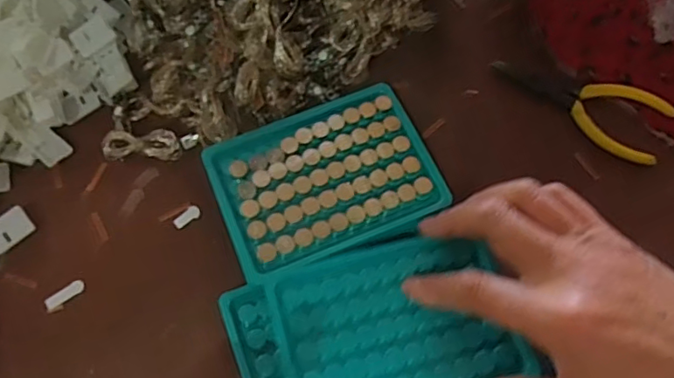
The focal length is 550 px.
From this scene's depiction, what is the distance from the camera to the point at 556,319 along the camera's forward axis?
25.1cm

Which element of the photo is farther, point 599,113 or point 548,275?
point 599,113

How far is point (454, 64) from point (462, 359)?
0.213 meters

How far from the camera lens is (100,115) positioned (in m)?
0.376

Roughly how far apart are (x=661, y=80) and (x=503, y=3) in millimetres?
123

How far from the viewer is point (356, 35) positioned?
0.374 m

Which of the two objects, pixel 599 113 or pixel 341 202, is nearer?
pixel 341 202

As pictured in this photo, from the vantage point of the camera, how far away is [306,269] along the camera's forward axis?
1.055 feet

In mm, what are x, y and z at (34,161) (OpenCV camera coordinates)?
(-199, -18, 358)

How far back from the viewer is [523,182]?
290 millimetres

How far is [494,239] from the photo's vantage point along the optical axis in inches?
11.06

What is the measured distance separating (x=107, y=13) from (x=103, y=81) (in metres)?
0.051

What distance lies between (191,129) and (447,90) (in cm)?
18.3

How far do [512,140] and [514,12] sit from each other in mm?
107

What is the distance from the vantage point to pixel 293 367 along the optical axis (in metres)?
0.299

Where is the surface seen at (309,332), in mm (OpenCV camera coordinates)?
(-16, 80, 308)

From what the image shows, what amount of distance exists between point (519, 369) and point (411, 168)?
5.11 inches

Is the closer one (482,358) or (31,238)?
(482,358)

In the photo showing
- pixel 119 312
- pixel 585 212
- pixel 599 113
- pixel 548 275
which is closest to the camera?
pixel 548 275

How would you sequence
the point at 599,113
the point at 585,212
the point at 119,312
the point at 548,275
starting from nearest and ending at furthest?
1. the point at 548,275
2. the point at 585,212
3. the point at 119,312
4. the point at 599,113

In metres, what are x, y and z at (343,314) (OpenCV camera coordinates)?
(0.003, 0.071, 0.314)

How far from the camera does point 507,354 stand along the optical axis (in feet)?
1.005

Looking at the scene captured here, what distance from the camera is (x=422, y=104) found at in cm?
39.7
